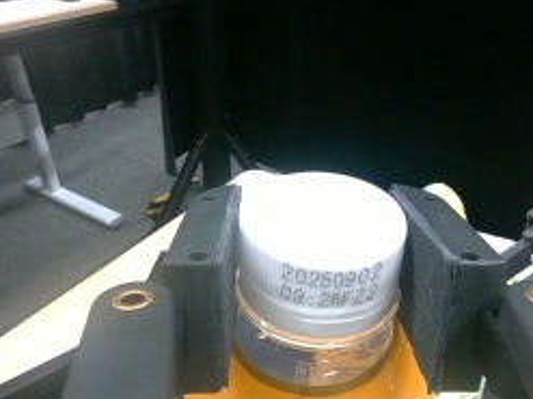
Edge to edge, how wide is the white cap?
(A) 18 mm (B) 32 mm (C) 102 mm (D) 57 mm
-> B
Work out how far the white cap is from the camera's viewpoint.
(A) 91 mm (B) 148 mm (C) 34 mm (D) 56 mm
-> A
